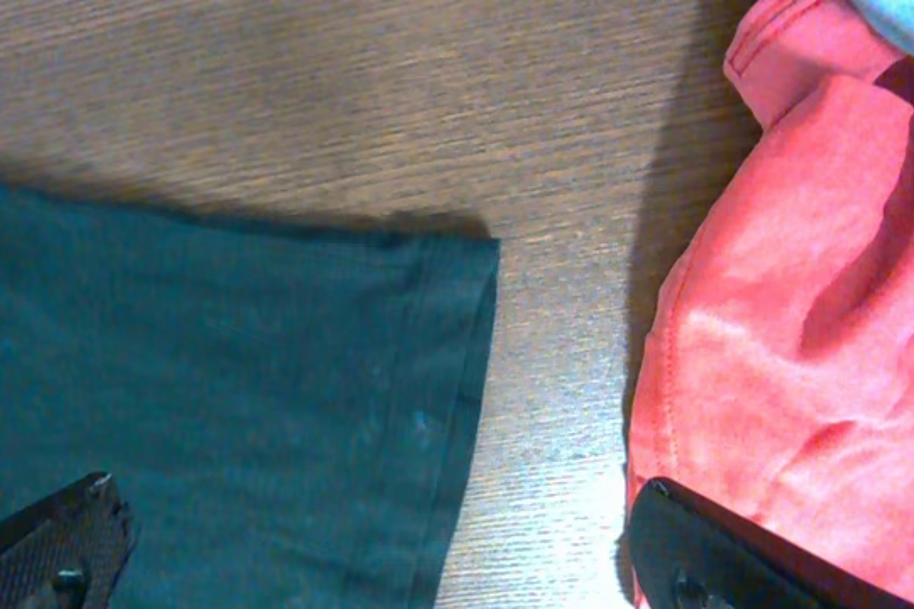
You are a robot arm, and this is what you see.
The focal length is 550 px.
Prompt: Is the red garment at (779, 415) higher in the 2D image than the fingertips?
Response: Yes.

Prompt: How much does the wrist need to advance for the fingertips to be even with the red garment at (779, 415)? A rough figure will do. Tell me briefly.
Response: Roughly 3 in.

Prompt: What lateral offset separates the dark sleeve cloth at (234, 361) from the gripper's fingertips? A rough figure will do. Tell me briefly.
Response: Just about 2 in left.

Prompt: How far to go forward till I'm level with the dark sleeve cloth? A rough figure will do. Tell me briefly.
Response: 4 in in the pointing direction.

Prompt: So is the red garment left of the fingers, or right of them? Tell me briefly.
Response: Right for the red garment.

